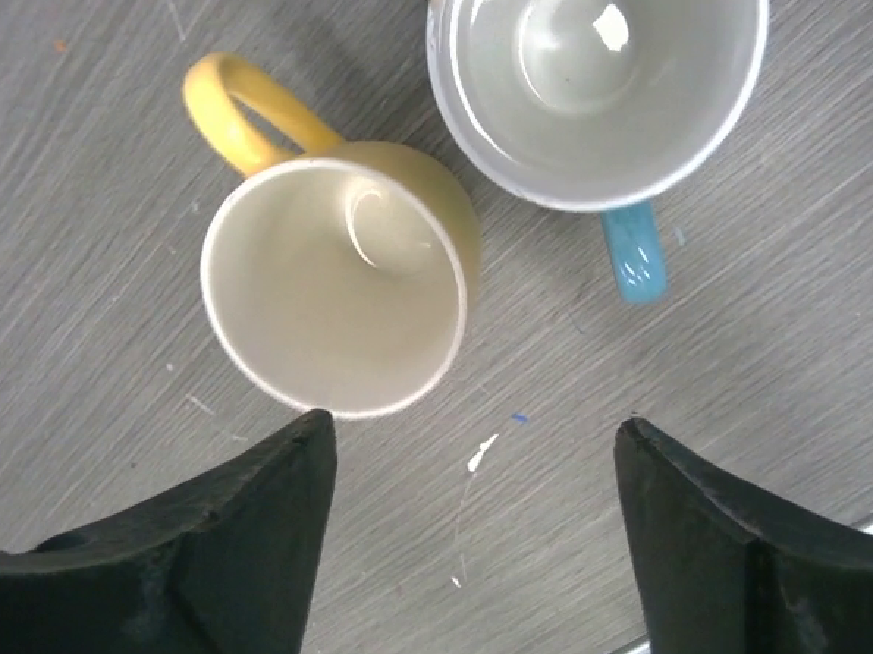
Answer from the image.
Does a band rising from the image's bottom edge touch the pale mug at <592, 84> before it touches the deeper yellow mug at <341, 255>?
no

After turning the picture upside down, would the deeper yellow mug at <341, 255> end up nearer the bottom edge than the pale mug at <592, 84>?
no

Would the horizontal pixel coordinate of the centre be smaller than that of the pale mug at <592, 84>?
yes

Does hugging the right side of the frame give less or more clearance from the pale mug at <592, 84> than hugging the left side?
less

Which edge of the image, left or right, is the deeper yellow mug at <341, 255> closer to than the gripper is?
left

